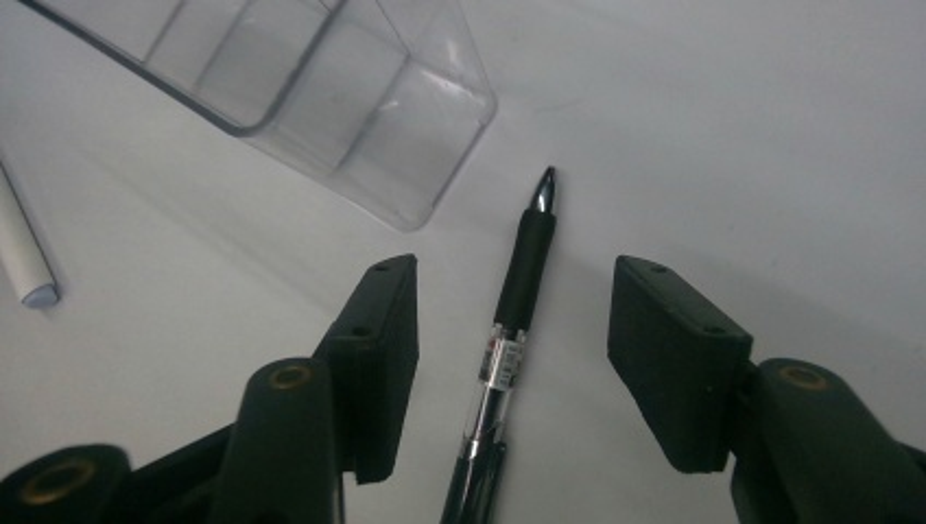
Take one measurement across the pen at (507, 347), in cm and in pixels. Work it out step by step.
Real span ≈ 1.2 cm
Edge pixels: (487, 342), (523, 351)
Span in pixels = √((523 − 487)² + (351 − 342)²) = 37 px
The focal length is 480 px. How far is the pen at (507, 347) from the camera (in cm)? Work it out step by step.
Depth = focal length × real span ÷ span in pixels = 480 × 1.2 ÷ 37 = 15.6 cm
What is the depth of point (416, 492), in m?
0.157
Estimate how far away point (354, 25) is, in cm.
9.0
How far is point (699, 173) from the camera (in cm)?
15.1
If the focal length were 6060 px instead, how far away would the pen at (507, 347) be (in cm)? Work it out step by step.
Depth = focal length × real span ÷ span in pixels = 6060 × 1.2 ÷ 37 = 196.5 cm
